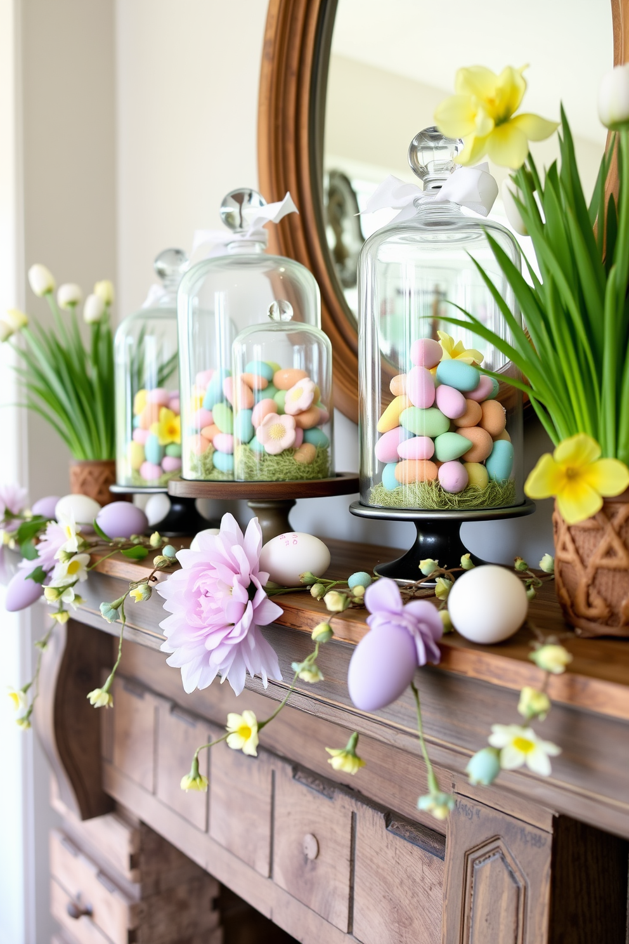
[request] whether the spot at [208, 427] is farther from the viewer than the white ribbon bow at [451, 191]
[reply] yes
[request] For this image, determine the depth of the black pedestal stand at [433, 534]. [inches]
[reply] I'd estimate 34.0 inches.
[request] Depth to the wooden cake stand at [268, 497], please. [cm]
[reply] About 93.8 centimeters from the camera.
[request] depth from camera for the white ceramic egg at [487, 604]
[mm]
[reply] 678 millimeters or so.
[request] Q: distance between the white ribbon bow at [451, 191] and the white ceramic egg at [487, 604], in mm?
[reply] Close to 367 millimeters.
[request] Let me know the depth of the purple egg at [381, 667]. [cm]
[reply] Around 66.7 centimeters.
